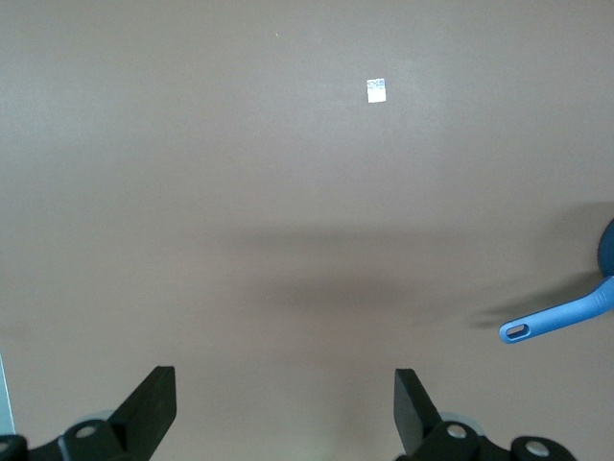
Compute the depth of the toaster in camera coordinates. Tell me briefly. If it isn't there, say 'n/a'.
n/a

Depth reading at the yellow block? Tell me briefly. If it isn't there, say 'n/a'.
n/a

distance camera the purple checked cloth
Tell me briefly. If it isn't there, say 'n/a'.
n/a

